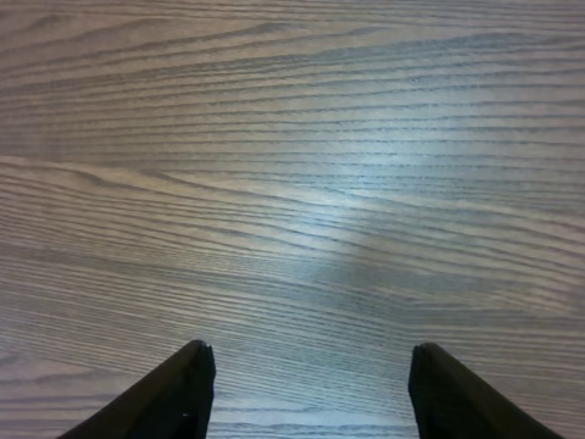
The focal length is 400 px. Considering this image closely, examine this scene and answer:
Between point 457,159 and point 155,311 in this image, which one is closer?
point 457,159

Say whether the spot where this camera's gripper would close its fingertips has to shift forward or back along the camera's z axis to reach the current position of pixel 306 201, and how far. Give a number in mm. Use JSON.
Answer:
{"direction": "forward", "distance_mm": 198}

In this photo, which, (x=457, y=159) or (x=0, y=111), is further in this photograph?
(x=0, y=111)

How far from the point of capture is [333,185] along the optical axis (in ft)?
0.949

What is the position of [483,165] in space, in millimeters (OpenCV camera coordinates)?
(134, -38, 270)

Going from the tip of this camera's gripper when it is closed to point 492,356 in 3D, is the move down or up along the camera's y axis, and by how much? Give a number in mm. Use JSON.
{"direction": "down", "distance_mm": 62}

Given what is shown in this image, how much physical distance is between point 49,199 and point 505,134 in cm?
35.5

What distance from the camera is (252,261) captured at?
30.1cm

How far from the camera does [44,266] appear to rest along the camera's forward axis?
0.332m

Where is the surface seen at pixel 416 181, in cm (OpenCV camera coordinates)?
(8.9, -2.7, 27.8)

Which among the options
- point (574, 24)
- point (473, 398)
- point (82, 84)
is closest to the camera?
point (473, 398)

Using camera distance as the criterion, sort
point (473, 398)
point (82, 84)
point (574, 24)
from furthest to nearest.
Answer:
point (82, 84)
point (574, 24)
point (473, 398)

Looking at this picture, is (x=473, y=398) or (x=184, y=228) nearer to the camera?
(x=473, y=398)

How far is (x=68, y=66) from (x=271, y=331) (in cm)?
26.7

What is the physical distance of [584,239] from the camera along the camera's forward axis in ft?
0.849

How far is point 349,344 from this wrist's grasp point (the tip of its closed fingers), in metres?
0.206

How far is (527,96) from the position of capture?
26.4cm

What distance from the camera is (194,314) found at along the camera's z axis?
309mm

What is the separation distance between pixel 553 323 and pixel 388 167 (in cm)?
15.7

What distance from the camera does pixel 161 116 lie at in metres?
0.312

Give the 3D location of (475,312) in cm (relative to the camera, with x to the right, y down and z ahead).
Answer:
(13.0, 6.6, 27.2)

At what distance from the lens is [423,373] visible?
87 millimetres

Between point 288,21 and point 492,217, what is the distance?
0.677ft

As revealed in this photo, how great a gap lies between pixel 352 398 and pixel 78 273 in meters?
0.237

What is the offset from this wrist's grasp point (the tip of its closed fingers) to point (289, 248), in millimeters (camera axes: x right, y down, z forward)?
(-6, -13, 201)

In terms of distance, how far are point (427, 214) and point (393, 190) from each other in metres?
0.029

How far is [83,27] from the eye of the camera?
1.062ft
